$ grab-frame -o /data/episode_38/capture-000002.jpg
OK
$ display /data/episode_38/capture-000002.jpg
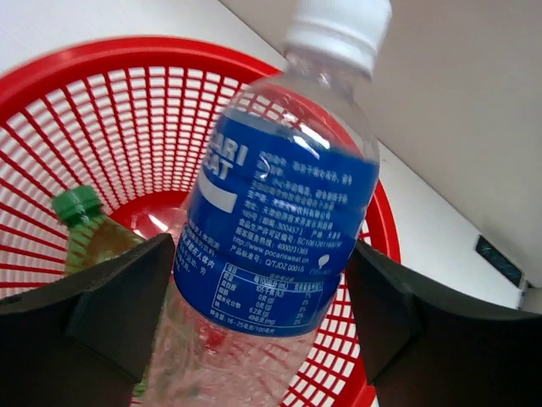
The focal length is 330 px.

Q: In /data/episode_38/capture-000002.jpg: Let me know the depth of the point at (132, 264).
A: 0.108 m
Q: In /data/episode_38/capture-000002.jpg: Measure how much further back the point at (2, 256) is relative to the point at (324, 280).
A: 0.101 m
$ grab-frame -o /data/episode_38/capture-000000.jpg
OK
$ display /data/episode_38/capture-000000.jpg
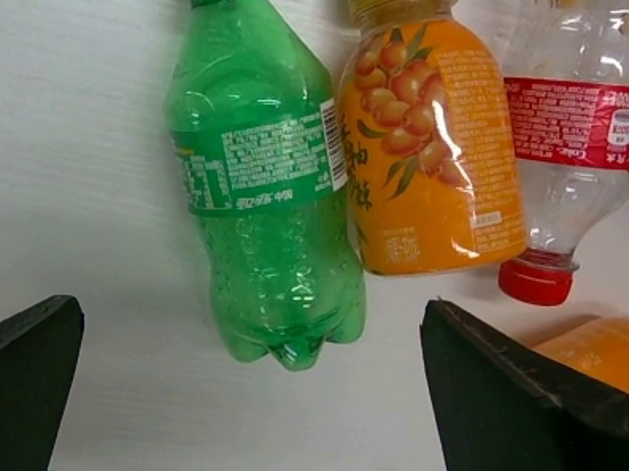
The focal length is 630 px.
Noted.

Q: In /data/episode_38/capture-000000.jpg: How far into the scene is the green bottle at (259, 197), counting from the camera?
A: 0.207 m
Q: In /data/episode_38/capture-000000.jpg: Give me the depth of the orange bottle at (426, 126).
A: 0.211 m
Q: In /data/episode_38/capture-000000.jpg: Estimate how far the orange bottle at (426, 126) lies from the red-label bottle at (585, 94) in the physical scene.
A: 0.065 m
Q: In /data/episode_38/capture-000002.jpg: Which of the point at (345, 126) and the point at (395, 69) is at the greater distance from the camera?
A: the point at (395, 69)
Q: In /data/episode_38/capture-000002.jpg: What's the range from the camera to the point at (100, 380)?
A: 0.089 m
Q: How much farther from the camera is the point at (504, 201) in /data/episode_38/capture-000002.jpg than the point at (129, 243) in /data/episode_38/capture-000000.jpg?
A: 0.204 m
